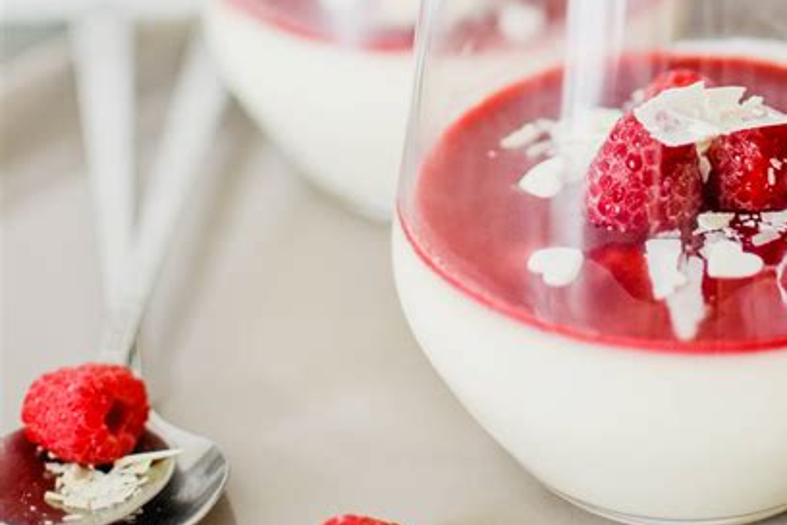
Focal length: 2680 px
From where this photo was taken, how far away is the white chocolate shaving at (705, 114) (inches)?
15.5 in.
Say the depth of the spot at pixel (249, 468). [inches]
Approximately 17.3 in.
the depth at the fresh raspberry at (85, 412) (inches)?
The fresh raspberry at (85, 412) sits about 16.6 in away.
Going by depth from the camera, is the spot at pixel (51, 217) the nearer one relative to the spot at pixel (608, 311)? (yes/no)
No.
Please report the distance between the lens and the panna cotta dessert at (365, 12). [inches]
About 19.0 in.
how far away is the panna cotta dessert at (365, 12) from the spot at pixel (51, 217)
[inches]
My estimate is 3.2 in.
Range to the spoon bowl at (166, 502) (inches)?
Roughly 16.6 in.
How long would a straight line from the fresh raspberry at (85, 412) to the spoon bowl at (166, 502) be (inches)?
Close to 0.8 in.
